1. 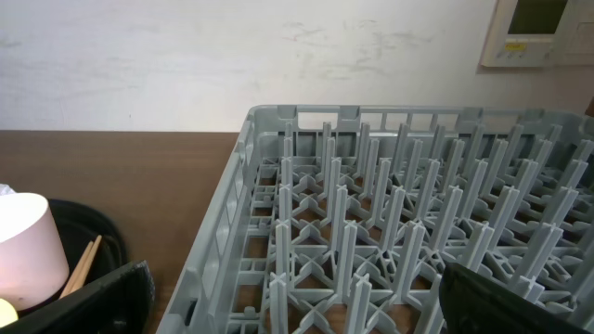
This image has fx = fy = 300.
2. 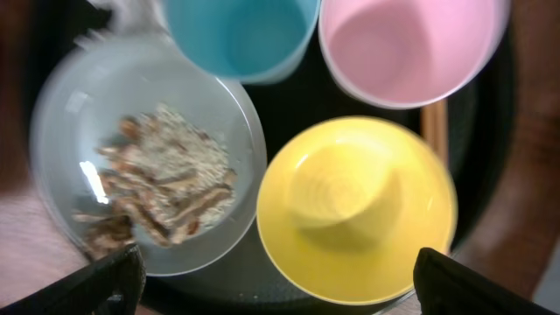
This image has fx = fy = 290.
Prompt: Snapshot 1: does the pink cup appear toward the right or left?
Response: left

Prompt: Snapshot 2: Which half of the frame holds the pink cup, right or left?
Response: right

